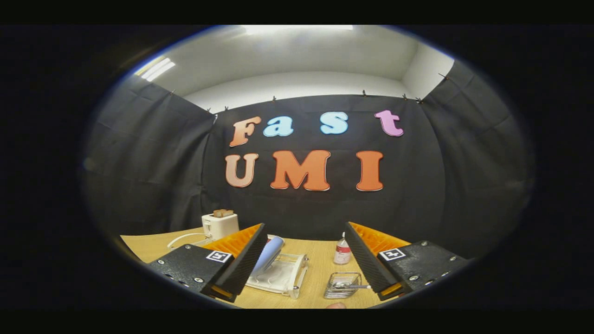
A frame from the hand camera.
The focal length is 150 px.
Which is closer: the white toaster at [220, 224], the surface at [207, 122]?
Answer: The white toaster at [220, 224]
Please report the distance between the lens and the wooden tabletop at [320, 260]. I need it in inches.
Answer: 20.9in
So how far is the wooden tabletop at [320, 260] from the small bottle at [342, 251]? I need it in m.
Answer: 0.158m
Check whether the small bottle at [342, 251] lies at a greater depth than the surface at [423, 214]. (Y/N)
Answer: N
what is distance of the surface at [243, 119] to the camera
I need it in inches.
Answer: 39.0in
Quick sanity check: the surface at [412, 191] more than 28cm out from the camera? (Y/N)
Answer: Y
